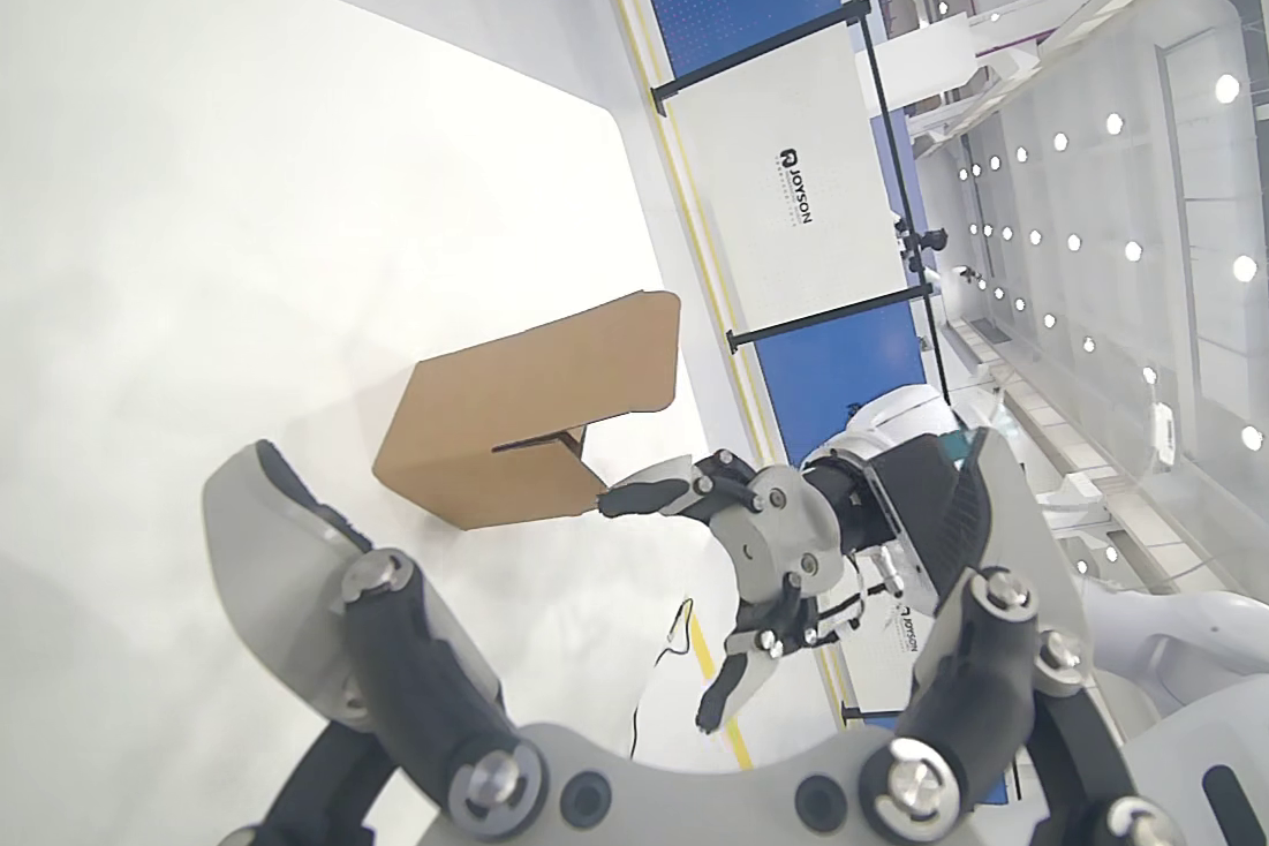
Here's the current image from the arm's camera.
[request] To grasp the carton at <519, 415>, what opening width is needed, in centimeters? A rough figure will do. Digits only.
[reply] 11
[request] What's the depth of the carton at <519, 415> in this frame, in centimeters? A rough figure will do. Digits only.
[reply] 27
